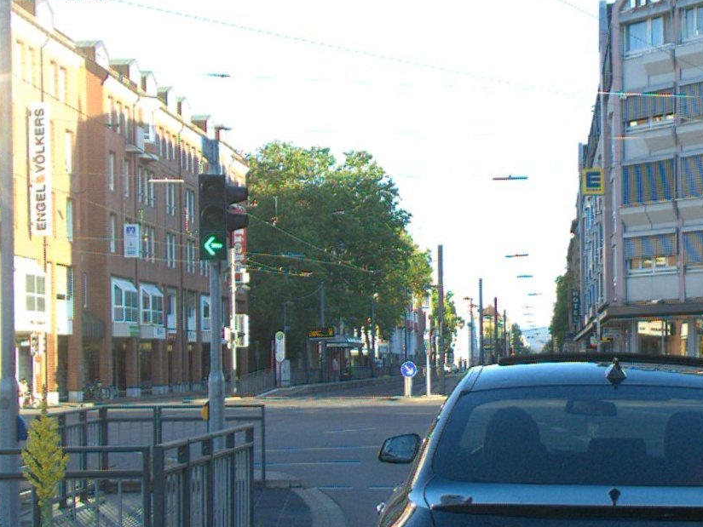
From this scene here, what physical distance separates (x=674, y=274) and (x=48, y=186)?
2885 centimetres

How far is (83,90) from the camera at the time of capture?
7690 cm

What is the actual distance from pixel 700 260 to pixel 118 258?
3488cm

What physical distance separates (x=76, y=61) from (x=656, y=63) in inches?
1186

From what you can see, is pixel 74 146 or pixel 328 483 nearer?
pixel 328 483

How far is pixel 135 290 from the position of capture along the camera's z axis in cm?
7981

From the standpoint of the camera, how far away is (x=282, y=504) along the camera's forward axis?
1384 centimetres

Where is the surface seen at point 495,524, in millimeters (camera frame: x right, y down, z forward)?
(402, 697, 3805)

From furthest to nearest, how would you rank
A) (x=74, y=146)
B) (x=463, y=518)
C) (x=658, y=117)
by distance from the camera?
(x=74, y=146)
(x=658, y=117)
(x=463, y=518)

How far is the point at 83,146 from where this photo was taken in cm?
7666

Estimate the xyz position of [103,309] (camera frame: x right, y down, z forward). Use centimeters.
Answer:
(-1342, 242, 7648)

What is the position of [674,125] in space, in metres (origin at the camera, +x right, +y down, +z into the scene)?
(13.81, -5.65, 58.39)

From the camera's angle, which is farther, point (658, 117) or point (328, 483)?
point (658, 117)

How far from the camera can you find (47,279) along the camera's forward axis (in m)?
66.0

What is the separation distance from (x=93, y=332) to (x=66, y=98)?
38.8 ft

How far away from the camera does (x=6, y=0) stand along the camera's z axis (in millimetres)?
11027

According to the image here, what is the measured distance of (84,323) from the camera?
239 ft

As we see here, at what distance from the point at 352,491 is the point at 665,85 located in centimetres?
4655

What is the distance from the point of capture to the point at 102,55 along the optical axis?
80.5m

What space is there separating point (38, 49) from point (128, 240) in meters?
14.6

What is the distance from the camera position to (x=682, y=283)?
189ft

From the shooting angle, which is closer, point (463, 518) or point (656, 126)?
point (463, 518)

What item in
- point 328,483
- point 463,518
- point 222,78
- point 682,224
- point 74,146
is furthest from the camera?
point 74,146
